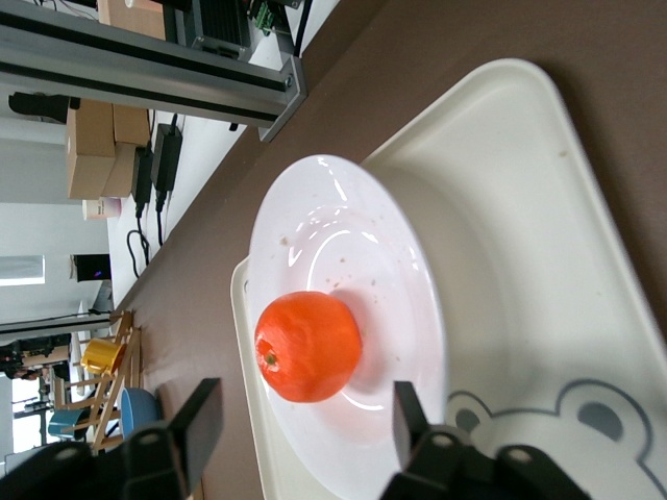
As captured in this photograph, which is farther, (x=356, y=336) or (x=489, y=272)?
(x=356, y=336)

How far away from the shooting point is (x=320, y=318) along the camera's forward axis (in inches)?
10.19

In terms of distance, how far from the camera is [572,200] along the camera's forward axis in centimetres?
17.8

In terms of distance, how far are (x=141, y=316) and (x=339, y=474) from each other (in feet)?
2.538

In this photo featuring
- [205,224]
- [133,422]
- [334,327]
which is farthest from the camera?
[133,422]

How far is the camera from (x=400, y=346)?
0.861 ft

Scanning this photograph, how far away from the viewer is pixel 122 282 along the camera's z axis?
43.36 inches

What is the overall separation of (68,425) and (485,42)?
1.127 m

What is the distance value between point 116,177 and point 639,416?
37.03 inches

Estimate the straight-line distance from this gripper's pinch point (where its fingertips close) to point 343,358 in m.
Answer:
0.095

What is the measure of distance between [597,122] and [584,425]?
13.2 centimetres

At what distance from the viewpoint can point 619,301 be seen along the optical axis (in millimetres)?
164

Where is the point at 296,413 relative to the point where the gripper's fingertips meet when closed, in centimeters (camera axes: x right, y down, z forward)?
(-2.3, 7.8, 17.9)

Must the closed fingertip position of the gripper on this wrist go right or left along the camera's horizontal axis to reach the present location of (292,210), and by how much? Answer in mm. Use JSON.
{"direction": "left", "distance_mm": 24}

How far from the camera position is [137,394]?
30.92 inches

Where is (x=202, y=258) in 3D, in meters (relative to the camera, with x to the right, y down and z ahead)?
(-0.189, 0.010, 0.571)

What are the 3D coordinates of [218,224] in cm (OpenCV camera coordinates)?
(-15.2, -3.5, 52.0)

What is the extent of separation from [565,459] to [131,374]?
948mm

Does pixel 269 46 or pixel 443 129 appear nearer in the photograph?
pixel 443 129

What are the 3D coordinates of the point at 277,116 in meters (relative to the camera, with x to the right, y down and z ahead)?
(-0.054, -0.126, 0.374)

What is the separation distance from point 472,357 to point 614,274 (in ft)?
0.277

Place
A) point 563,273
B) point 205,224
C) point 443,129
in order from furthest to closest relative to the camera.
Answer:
point 205,224
point 443,129
point 563,273

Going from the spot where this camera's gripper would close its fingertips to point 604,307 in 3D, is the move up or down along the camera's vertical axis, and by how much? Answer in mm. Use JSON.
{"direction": "up", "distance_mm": 36}

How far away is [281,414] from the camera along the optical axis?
0.349 meters

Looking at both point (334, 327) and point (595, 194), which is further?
point (334, 327)

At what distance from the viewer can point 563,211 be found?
0.182 metres

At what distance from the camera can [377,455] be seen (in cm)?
28.0
